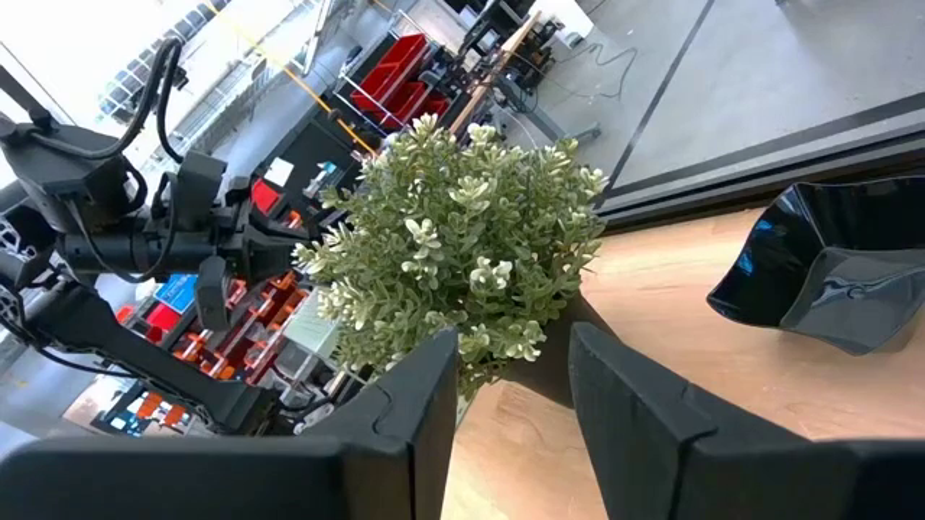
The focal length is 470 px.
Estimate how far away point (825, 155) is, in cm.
28.8
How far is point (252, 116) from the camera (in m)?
3.65
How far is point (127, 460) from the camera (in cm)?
3.5
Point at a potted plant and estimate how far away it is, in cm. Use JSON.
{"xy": [464, 247], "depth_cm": 24.7}
